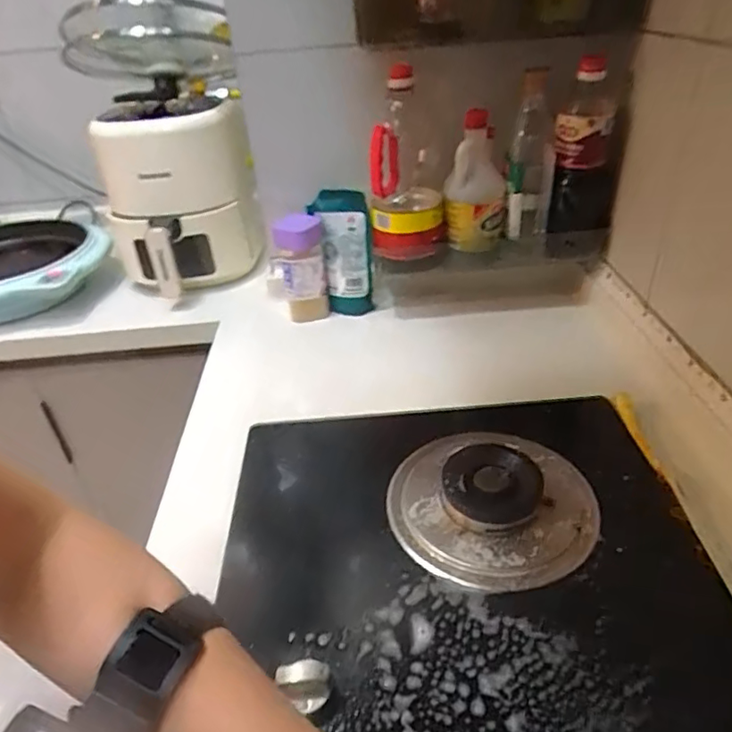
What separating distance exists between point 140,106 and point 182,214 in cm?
19.4

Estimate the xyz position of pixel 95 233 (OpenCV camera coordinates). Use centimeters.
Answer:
(-50.3, -24.6, 107.9)

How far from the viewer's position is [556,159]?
74.2 cm

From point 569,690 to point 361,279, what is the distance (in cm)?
62.1

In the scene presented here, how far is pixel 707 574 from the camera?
0.487m

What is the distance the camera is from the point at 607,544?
52.9 cm

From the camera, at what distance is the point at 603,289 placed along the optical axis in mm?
823

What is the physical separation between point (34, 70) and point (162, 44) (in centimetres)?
41.3

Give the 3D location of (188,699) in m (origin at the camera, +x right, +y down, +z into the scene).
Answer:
(-0.080, 0.150, 0.261)

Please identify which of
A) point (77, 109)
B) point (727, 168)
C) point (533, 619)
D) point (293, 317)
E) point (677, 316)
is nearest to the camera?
point (533, 619)

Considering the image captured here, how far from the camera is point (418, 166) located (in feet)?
2.650

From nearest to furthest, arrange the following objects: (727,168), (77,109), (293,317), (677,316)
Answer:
1. (727,168)
2. (293,317)
3. (677,316)
4. (77,109)

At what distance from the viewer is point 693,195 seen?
0.799m

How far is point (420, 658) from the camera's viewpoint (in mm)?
457

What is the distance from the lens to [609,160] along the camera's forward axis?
73.2 cm

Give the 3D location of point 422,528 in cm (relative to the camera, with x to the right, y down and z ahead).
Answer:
(5.5, 15.6, 55.9)

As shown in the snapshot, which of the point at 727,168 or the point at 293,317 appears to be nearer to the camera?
the point at 727,168

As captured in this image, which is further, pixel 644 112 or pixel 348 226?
pixel 348 226

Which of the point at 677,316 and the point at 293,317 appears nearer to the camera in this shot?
the point at 293,317

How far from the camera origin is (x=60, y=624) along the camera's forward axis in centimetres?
26.6

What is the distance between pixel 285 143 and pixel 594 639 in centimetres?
76.5

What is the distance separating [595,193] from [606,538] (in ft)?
1.544

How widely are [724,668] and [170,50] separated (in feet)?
3.541
